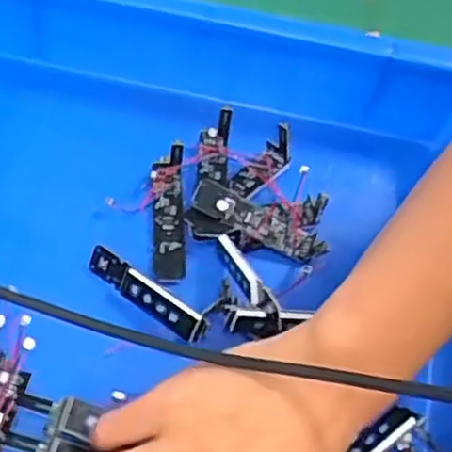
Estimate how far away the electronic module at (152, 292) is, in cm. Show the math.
Edge pixels: (90, 255), (201, 335)
Actual size ≈ 7.6 cm
Size in the image = sqrt((201 - 90)^2 + (335 - 255)^2) = 137 px
Focal length ≈ 740 px
Distance = focal length * actual size / size in the image = 740 * 7.6 / 137 = 41.1 cm
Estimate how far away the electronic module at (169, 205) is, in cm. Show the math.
Edge pixels: (171, 146), (175, 283)
Actual size ≈ 8.3 cm
Size in the image = sqrt((175 - 171)^2 + (283 - 146)^2) = 137 px
Distance = focal length * actual size / size in the image = 740 * 8.3 / 137 = 44.8 cm
